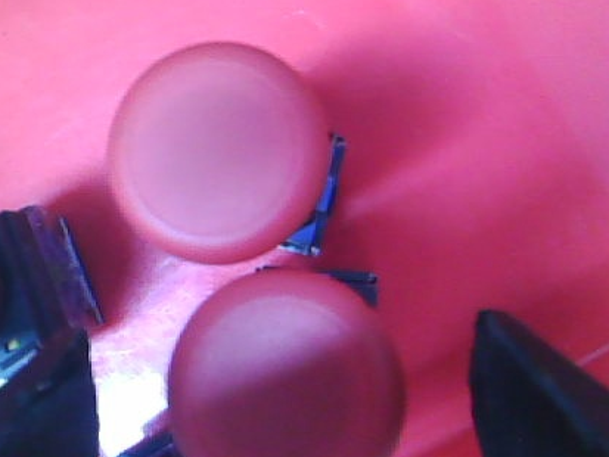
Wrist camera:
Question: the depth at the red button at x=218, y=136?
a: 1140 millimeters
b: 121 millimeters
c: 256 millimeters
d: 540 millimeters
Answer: b

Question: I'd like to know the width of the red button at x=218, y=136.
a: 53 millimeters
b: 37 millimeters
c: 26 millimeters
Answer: b

